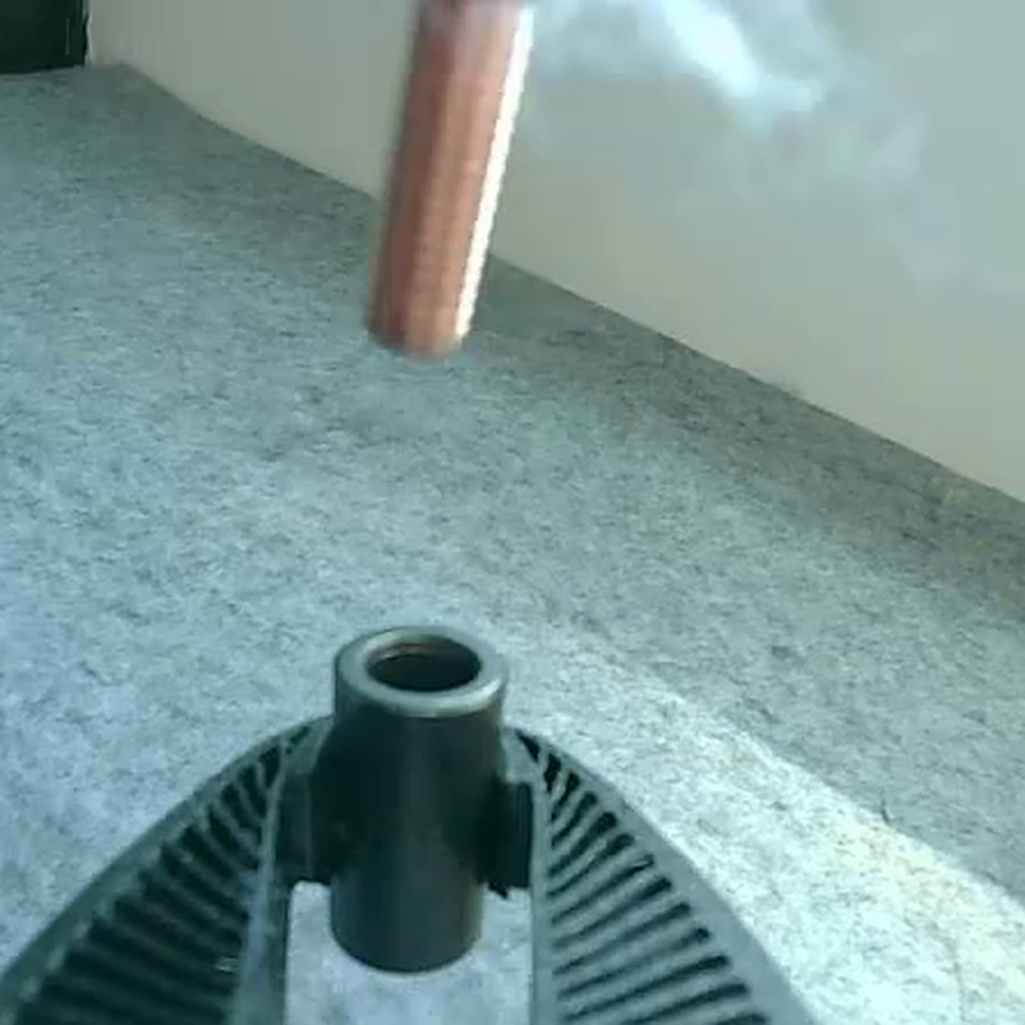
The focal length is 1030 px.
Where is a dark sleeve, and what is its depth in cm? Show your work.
Pixel: (407, 810)
Opposite edges: (412, 628), (412, 970)
Size in pixels = 970 − 628 = 342 px
Real size ≈ 3.7 cm
Distance = focal length × real size ÷ size in pixels = 1030 × 3.7 ÷ 342 = 11.1 cm
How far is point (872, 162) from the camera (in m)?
0.429
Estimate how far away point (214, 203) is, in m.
0.551
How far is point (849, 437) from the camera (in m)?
0.462
